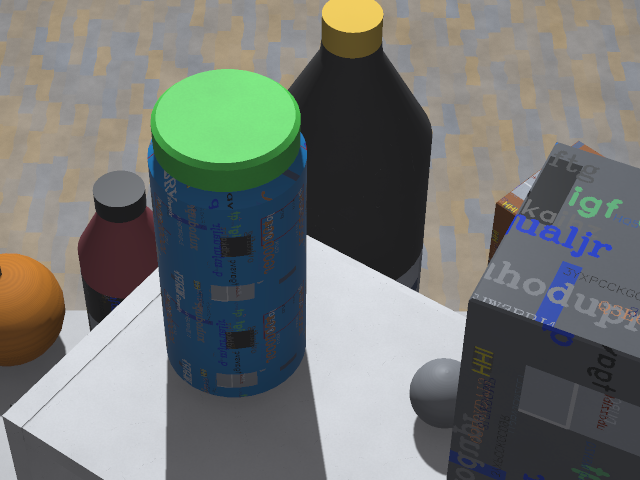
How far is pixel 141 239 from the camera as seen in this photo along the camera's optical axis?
0.882 meters

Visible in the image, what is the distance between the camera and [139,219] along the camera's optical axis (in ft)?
2.884

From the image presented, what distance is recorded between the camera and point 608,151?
202.8 centimetres

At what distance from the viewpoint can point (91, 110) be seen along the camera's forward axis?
6.803 feet

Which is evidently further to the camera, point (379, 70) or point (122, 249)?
point (122, 249)

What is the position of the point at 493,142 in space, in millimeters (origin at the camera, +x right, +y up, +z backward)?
(234, 131, -2038)

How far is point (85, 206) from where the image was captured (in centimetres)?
194.8

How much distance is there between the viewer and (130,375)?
666 mm

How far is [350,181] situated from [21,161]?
1.309 metres

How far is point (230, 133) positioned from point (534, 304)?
6.98 inches

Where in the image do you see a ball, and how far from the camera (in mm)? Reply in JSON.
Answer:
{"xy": [436, 392], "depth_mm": 628}

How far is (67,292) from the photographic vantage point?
1847 mm

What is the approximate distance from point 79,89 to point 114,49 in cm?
9.6

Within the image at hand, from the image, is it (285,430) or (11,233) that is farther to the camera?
(11,233)

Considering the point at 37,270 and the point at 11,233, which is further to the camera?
the point at 11,233

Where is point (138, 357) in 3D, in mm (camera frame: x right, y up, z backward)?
(-81, -52, -673)

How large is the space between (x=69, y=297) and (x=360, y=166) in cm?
113.4

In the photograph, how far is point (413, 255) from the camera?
0.829 metres
